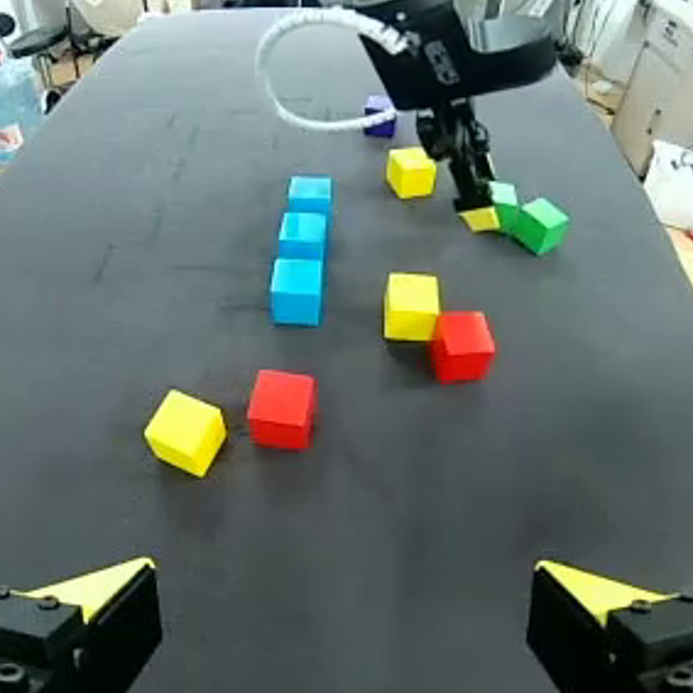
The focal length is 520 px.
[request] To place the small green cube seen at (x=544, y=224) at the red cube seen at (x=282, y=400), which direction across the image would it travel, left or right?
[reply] left
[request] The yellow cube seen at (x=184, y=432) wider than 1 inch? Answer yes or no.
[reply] yes
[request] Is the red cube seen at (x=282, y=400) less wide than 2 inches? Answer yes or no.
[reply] yes
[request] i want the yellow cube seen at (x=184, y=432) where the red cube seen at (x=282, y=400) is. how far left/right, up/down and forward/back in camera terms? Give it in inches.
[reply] right 1.9 inches, then up 0.6 inches, then forward 0.5 inches
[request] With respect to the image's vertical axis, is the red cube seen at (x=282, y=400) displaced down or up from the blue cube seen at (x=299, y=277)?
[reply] down
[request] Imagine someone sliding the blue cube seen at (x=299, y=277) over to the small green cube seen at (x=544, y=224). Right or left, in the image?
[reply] right
